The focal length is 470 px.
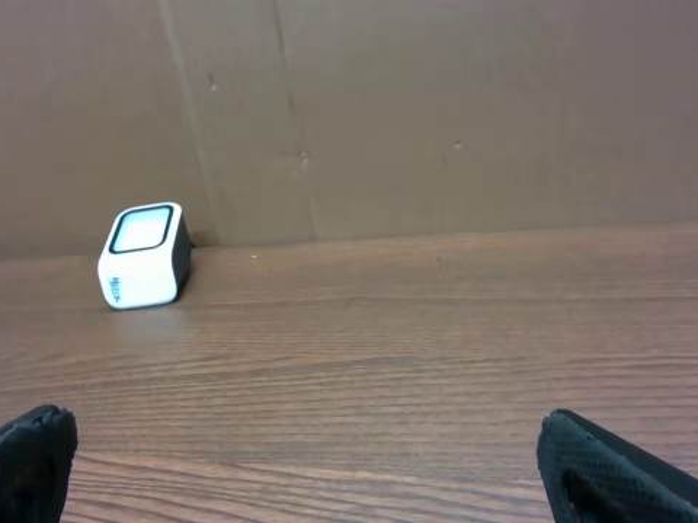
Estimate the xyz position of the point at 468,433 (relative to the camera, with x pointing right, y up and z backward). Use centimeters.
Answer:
(8.1, -11.7, -32.6)

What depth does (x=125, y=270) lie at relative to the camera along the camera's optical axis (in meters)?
0.521

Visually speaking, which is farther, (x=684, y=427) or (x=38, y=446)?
(x=684, y=427)

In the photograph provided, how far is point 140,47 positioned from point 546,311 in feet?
1.840

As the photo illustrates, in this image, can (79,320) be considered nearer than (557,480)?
No

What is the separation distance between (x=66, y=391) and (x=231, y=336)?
0.158 metres

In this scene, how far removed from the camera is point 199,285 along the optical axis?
1.892ft

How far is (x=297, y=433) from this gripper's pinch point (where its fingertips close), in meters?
0.265

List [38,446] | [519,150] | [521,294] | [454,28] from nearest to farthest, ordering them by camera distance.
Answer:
[38,446] < [521,294] < [454,28] < [519,150]

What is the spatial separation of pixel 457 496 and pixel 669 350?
0.216m

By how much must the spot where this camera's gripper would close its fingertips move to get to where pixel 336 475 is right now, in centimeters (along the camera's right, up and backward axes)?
(-0.1, -10.5, -21.1)

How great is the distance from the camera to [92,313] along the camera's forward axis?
1.796ft

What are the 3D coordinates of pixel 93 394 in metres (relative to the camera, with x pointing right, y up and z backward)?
(-0.229, -0.120, -0.407)

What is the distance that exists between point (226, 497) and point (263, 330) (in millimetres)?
191

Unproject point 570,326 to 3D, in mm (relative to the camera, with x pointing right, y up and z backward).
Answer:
(190, -56, -420)

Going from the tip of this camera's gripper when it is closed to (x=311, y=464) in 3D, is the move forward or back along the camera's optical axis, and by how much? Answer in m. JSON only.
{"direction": "forward", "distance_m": 0.222}

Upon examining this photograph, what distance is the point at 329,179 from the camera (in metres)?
0.615

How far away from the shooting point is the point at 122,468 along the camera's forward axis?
328mm

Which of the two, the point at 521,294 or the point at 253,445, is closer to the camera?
the point at 253,445

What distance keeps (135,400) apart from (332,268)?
0.270 m

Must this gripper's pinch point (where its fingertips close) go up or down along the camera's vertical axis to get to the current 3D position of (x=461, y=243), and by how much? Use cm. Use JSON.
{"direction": "up", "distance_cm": 5.7}

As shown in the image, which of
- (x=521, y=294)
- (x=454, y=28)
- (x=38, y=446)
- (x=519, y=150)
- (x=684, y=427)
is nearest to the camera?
(x=38, y=446)

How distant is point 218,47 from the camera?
0.559 meters

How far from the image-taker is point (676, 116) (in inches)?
20.57

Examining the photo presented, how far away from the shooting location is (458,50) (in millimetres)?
524

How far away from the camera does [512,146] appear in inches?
22.11

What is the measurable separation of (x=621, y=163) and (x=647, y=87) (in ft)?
0.267
